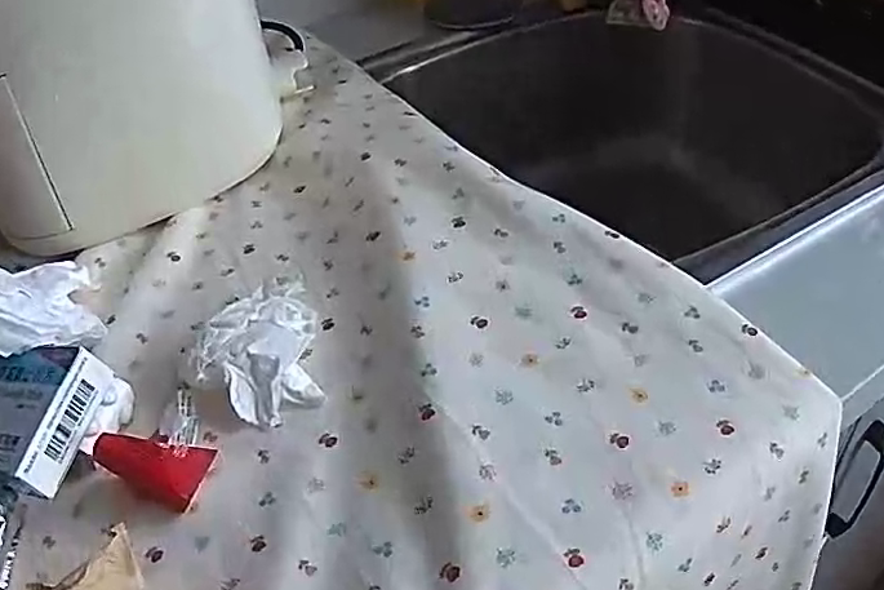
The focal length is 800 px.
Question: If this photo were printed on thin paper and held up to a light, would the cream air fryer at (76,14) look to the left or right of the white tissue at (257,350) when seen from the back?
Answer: right

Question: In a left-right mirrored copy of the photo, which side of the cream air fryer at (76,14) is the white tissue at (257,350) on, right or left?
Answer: left

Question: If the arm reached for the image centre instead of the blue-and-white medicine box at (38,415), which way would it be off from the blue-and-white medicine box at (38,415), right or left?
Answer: right

